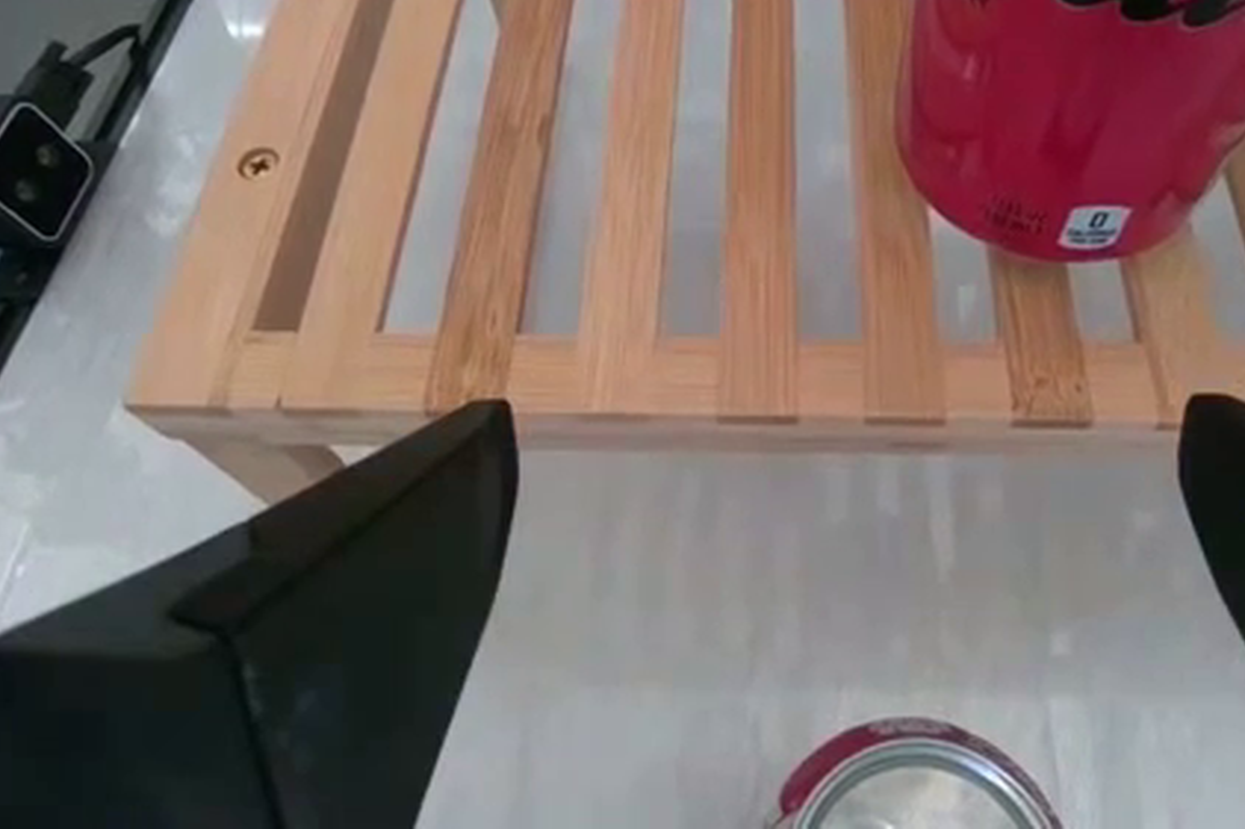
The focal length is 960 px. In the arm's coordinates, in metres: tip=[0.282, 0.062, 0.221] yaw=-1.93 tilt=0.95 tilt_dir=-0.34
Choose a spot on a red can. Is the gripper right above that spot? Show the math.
Red can: pixel (916, 783)
Where the gripper would land: (817, 758)
Error right in the picture: about 0.016 m
Error up in the picture: about -0.021 m
Picture right, in the arm's axes = (cos(yaw), sin(yaw)) = (cos(-1.93), sin(-1.93)) = (-0.352, -0.936)
Picture up, in the arm's axes = (-sin(yaw), cos(yaw)) = (0.936, -0.352)
Move = error right * picture right + error up * picture up = 0.016 * (-0.352, -0.936) + (-0.021) * (0.936, -0.352) = (-0.025, -0.008) m
New position = tip + move = (0.282, 0.062) + (-0.025, -0.008) = (0.257, 0.054) m
Distance to move = sqrt((-0.025)^2 + (-0.008)^2) = 0.026 m
Lined up (within 0.02 m)? 0.026 >= 0.02, so no
